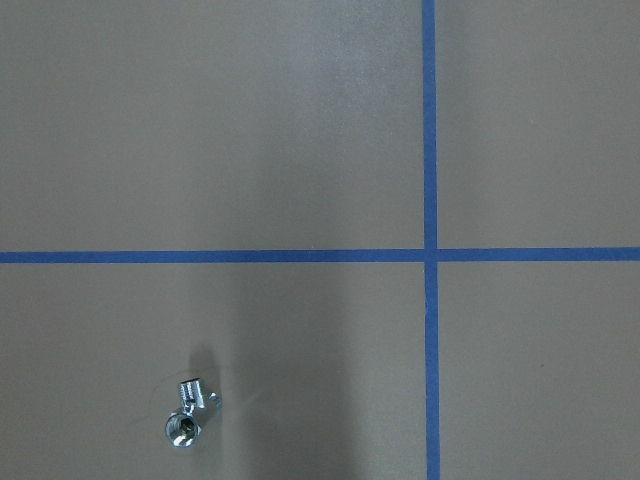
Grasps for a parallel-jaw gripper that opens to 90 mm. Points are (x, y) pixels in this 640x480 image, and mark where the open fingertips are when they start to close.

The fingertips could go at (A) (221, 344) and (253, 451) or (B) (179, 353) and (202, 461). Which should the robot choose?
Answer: B

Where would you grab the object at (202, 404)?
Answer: [[164, 416], [220, 398]]

